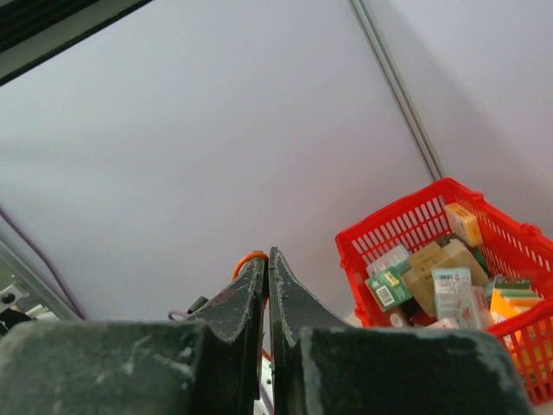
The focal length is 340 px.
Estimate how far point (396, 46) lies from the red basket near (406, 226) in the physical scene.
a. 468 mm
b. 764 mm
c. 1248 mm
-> a
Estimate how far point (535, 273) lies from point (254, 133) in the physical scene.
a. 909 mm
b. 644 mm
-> b
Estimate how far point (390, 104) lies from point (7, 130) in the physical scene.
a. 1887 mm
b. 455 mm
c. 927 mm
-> c
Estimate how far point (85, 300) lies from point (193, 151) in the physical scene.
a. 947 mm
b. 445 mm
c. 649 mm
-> b
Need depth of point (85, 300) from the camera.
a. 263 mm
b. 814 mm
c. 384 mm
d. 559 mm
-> b
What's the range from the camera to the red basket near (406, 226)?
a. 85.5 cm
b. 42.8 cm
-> a
